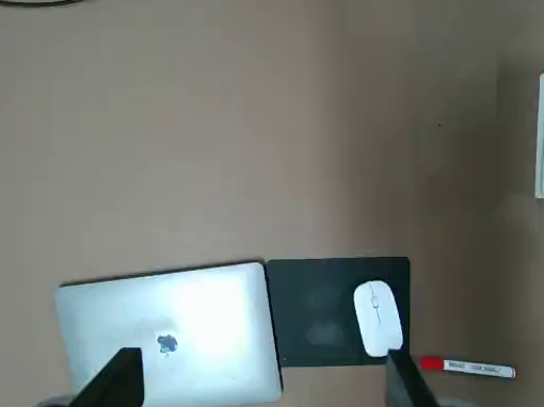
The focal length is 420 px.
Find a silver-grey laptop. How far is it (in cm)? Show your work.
Location: (198, 324)
Edges: (68, 356), (272, 330)
Span in pixels = sqrt((272 - 68)^2 + (356 - 330)^2) = 206 px
True span ≈ 30.0 cm
Distance = focal length * true span / span in pixels = 420 * 30.0 / 206 = 61.2 cm
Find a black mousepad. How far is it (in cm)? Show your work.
Location: (310, 290)
Edges: (337, 259), (341, 364)
Span in pixels = sqrt((341 - 337)^2 + (364 - 259)^2) = 105 px
True span ≈ 15.9 cm
Distance = focal length * true span / span in pixels = 420 * 15.9 / 105 = 63.6 cm
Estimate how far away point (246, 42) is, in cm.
56.2
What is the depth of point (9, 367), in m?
0.613
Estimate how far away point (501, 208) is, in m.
0.589
